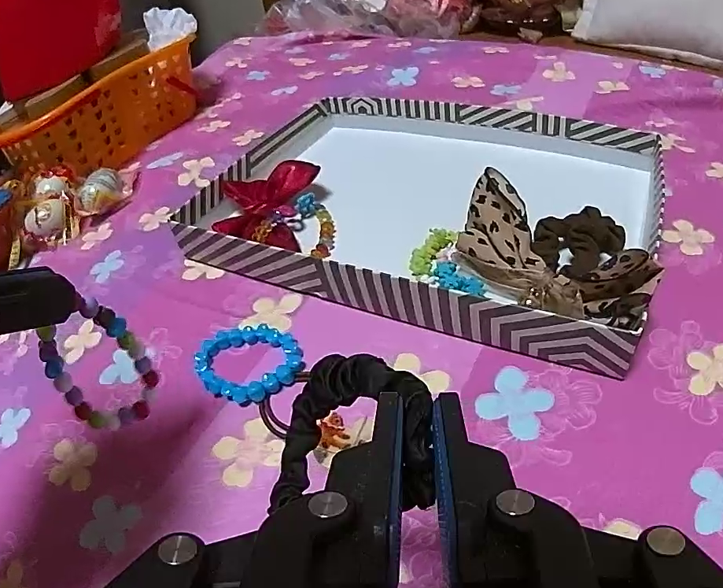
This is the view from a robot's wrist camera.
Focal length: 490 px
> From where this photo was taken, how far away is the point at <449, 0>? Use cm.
Roughly 83 centimeters from the viewpoint.
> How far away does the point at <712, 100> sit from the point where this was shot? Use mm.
I'd estimate 410 millimeters.
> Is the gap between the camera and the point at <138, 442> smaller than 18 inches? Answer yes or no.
yes
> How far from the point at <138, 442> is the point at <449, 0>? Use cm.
The distance is about 94 centimeters.
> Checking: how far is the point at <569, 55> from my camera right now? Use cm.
Close to 59 centimeters.
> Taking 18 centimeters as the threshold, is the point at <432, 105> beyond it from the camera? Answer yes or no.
yes
